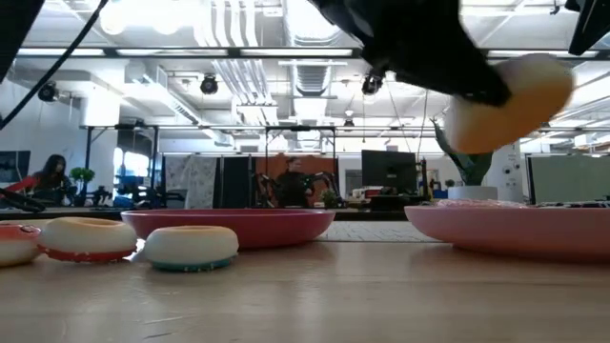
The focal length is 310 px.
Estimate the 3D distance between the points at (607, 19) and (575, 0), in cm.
10.0
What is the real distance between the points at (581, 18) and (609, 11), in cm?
5.6
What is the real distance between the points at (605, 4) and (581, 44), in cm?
5.3
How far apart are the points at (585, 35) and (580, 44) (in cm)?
0.9
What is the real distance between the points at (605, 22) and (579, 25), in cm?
5.4
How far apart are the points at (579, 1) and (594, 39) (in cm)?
5.4
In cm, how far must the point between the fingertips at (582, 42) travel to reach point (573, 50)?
2.0
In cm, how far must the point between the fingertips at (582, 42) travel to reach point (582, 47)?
2.1
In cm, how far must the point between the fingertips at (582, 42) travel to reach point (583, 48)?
2.1
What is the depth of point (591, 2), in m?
0.31
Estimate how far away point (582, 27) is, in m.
0.31
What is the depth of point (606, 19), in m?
0.26
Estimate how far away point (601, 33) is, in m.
0.30
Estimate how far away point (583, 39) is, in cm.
30.8
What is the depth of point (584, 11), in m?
0.31
